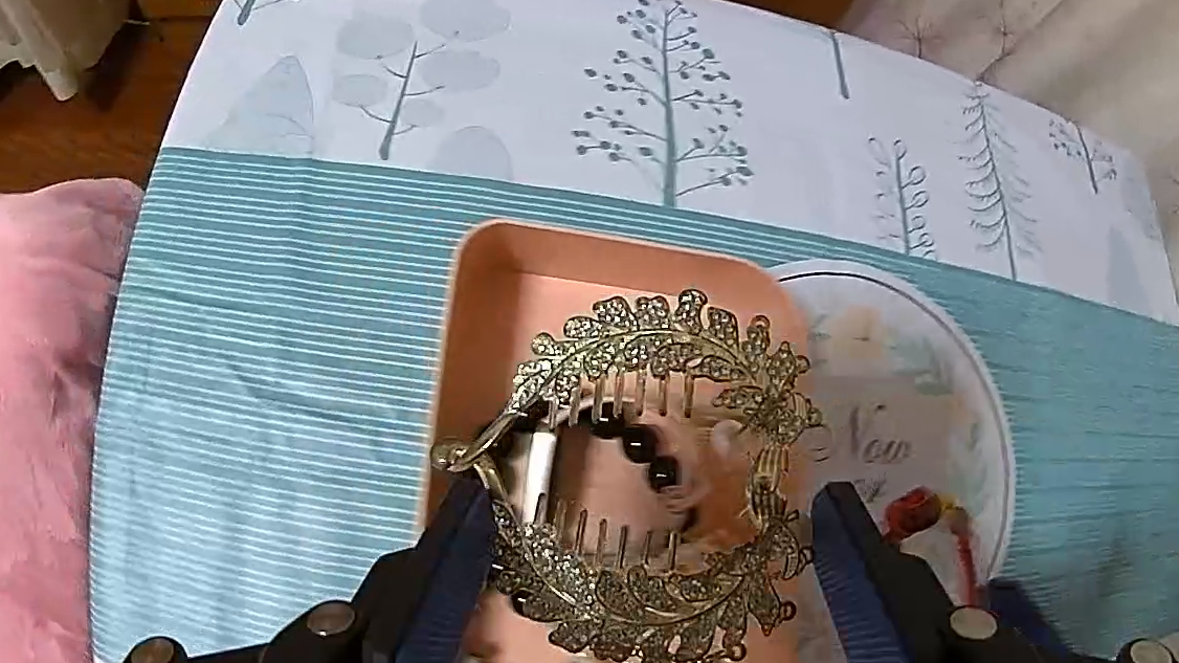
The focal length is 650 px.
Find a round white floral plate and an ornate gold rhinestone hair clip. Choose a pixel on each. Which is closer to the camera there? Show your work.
Round white floral plate: pixel (899, 384), depth ≈ 29.1 cm
Ornate gold rhinestone hair clip: pixel (608, 608), depth ≈ 11.2 cm
Comparison: 11.2 < 29.1
Closer to the camera: ornate gold rhinestone hair clip
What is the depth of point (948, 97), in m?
0.355
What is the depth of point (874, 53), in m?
0.347
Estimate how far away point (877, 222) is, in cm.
31.3
